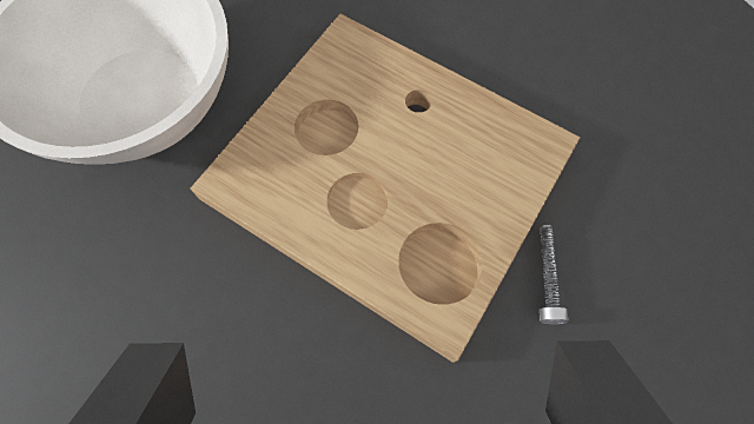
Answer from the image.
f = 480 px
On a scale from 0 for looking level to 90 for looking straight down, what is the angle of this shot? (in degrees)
approximately 69 degrees

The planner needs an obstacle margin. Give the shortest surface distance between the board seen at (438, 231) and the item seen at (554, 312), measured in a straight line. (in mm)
approximately 4 mm

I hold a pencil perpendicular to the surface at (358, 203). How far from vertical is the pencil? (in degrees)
approximately 0 degrees

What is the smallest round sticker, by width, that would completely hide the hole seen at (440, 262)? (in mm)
approximately 36 mm

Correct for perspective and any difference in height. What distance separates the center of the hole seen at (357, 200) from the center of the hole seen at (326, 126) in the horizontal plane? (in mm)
approximately 41 mm

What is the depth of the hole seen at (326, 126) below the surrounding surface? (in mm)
approximately 9 mm

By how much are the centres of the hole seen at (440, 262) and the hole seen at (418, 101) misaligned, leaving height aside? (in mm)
approximately 81 mm

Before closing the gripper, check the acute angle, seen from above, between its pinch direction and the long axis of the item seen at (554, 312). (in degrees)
approximately 87 degrees

